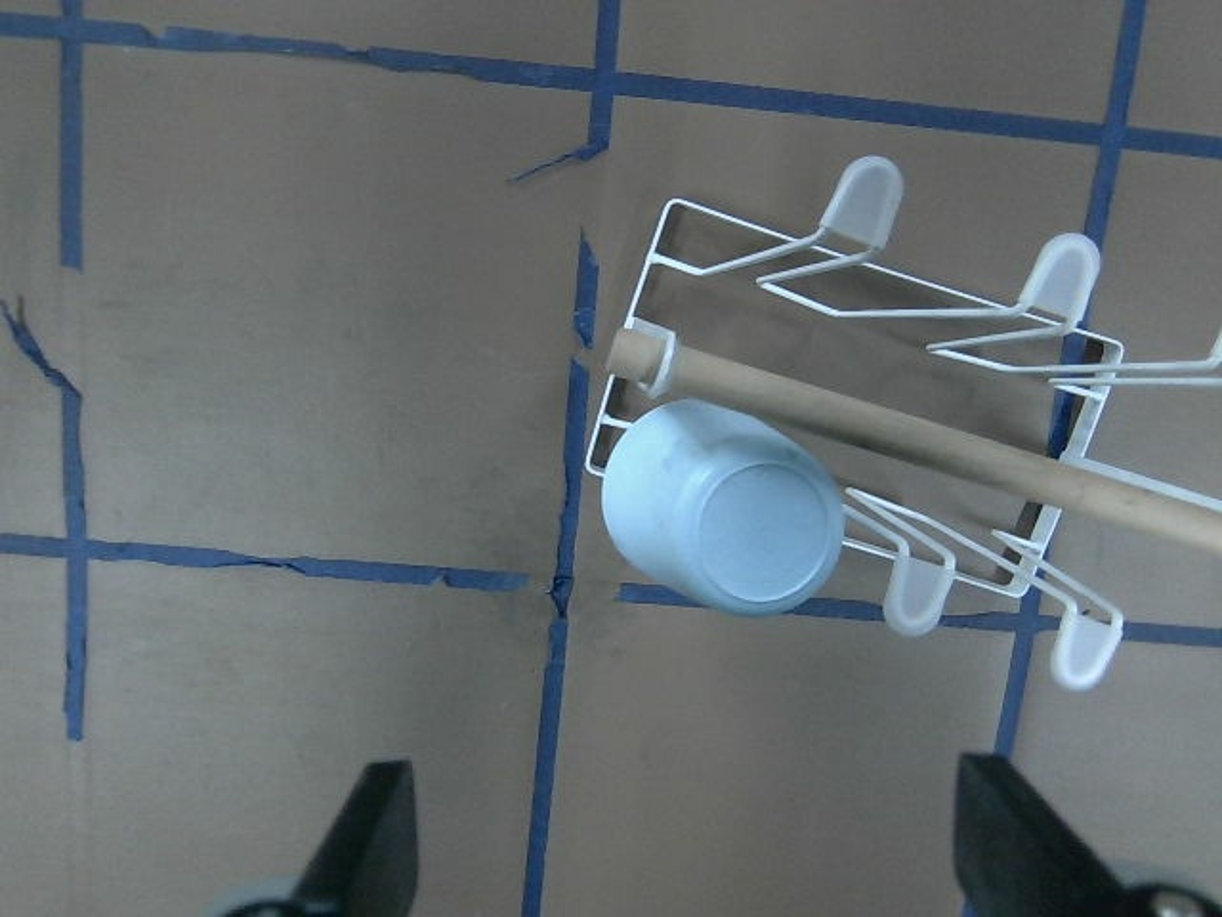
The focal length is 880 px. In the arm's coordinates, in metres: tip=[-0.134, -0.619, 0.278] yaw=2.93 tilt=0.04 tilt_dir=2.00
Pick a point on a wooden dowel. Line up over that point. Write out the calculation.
Wooden dowel: at (718, 381)
Going straight down, the gripper lands at: (639, 565)
Error right in the image ≈ 0.020 m
Error up in the image ≈ 0.069 m
Image right, in the arm's axes = (cos(yaw), sin(yaw)) = (cos(2.93), sin(2.93)) = (-0.978, 0.210)
Image up, in the arm's axes = (-sin(yaw), cos(yaw)) = (-0.210, -0.978)
Move = error right * image right + error up * image up = 0.020 * (-0.978, 0.210) + 0.069 * (-0.210, -0.978) = (-0.034, -0.063) m
New position = tip + move = (-0.134, -0.619) + (-0.034, -0.063) = (-0.168, -0.682) m
Distance to move = sqrt((-0.034)^2 + (-0.063)^2) = 0.072 m
Lined up before the move (within 0.02 m)? 0.072 >= 0.02, so no
